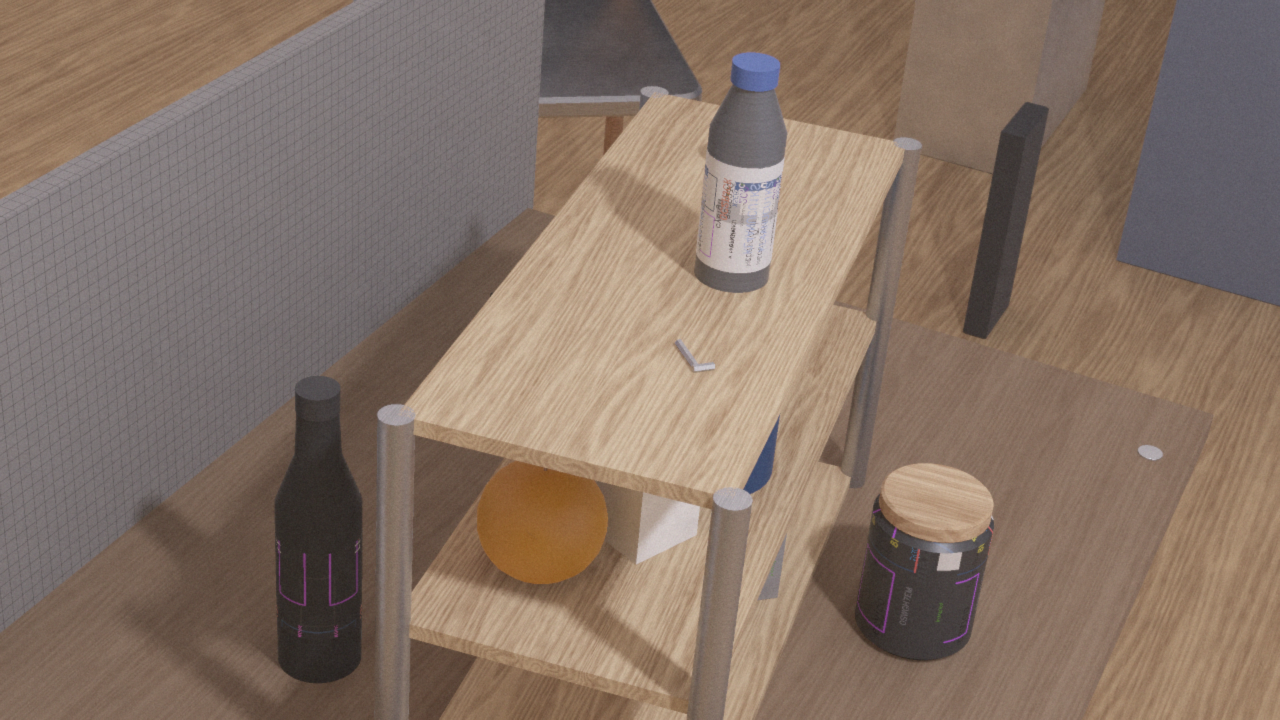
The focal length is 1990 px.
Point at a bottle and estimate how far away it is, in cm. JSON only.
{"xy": [318, 545], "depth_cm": 135.3}
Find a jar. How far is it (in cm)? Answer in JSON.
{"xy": [924, 561], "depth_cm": 143.7}
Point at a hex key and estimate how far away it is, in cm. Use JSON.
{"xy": [692, 360], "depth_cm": 121.9}
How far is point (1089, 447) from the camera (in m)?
1.76
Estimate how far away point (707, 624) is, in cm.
114.3
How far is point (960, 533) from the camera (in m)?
1.43
